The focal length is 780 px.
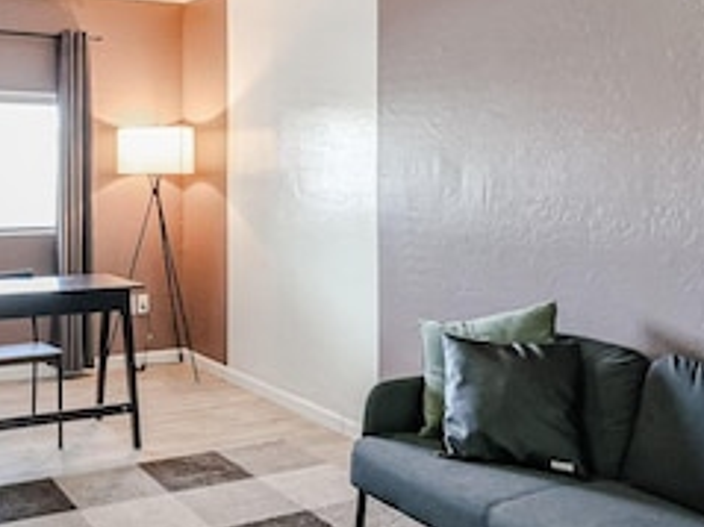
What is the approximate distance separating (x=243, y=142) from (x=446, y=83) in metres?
1.74

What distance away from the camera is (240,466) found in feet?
12.0

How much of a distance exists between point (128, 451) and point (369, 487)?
4.70ft

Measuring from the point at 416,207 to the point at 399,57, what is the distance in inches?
28.6

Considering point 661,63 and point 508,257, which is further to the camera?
point 508,257

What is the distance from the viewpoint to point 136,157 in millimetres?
4950

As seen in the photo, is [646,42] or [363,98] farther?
[363,98]

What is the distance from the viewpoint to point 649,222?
9.71 feet

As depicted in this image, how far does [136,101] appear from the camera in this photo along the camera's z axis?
17.3 feet

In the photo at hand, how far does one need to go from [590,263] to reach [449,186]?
29.1 inches

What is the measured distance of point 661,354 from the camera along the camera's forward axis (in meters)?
2.96

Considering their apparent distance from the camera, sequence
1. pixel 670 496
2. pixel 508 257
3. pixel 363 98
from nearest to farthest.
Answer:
pixel 670 496 < pixel 508 257 < pixel 363 98

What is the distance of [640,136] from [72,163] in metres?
3.37

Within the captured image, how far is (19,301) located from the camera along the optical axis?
3.28 m

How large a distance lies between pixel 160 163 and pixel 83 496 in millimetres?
2474

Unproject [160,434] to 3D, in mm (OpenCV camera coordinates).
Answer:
(-1007, 873, 4019)

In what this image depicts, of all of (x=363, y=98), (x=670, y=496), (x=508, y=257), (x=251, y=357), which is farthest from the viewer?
(x=251, y=357)

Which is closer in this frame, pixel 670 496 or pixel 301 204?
pixel 670 496

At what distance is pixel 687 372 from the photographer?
8.95ft

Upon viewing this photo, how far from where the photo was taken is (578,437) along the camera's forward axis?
281cm

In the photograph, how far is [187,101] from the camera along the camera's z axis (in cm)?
547

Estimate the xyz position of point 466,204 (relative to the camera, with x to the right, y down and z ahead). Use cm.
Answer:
(45, -27, 358)

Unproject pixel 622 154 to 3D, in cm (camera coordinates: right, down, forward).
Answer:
(89, -40, 301)
